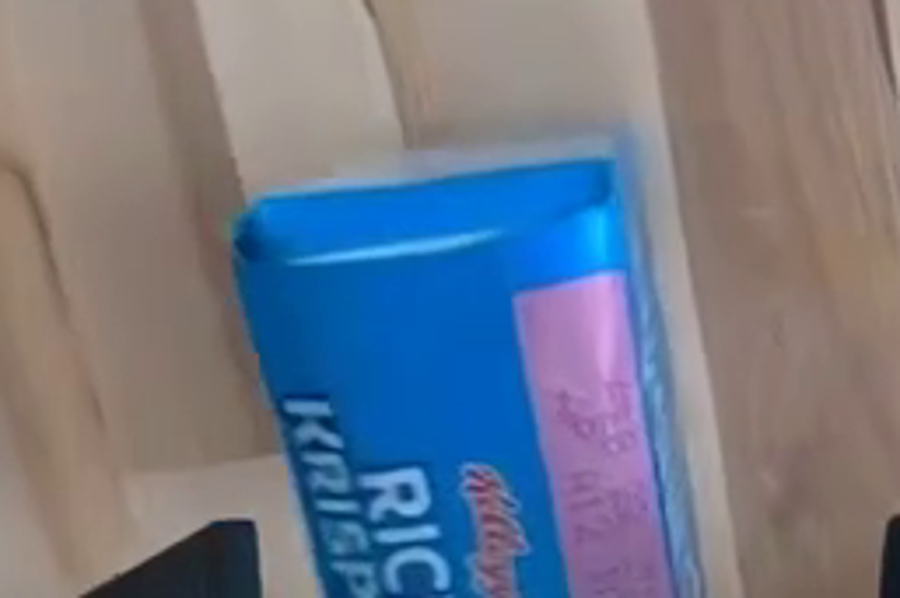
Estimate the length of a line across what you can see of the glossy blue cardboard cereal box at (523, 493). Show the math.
Physical span ~ 3.8 cm
Edges: (310, 531), (676, 466)
Span in the image = sqrt((676 - 310)**2 + (531 - 466)**2) = 372 px
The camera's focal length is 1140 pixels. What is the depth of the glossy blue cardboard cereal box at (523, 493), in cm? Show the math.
Distance from the camera = focal length * physical span / span in the image = 1140 * 3.8 / 372 = 11.6 cm
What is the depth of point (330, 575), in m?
0.120
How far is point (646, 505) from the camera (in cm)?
11.3
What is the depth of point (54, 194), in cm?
24.6
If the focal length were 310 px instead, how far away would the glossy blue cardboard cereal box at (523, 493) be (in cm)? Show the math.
Distance from the camera = focal length * physical span / span in the image = 310 * 3.8 / 372 = 3.2 cm
